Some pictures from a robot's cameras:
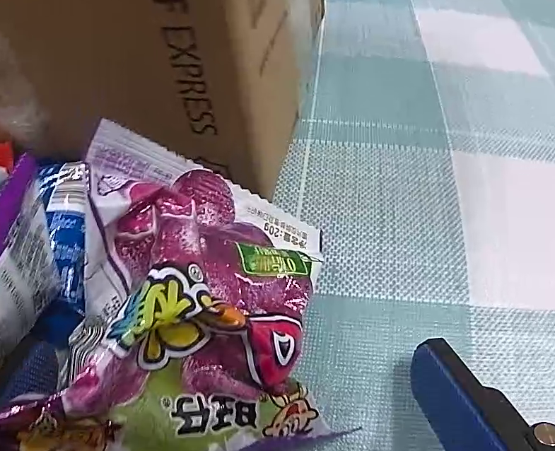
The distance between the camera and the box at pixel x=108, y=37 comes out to 10.9 cm.
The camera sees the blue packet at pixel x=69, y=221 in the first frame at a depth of 13.5 cm.
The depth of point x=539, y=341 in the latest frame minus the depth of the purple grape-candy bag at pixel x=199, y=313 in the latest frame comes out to 3.3 cm.
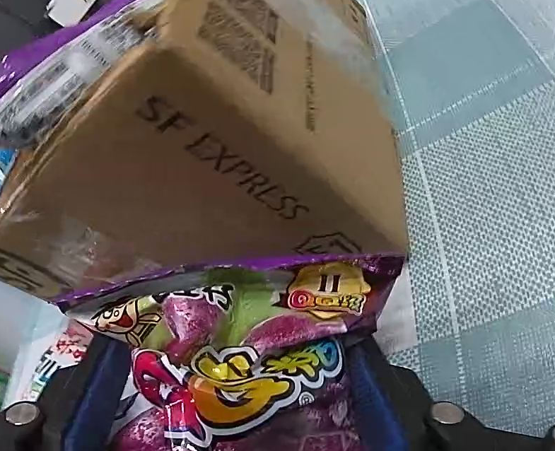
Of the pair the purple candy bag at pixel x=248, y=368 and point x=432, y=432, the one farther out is the purple candy bag at pixel x=248, y=368.
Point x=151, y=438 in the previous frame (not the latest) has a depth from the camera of 8.8 cm.
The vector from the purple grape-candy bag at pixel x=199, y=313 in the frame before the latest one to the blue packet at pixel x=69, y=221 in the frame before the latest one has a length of 7.0 cm.
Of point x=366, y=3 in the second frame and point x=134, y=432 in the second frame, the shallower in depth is point x=134, y=432 in the second frame.
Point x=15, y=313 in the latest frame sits 64.1 cm from the camera.
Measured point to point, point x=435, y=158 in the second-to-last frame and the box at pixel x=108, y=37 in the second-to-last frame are 14.1 cm apart.
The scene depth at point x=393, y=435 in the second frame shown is 7.1 cm.
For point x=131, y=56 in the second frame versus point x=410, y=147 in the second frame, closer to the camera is point x=131, y=56 in the second frame.
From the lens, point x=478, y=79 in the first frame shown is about 21.6 cm away.
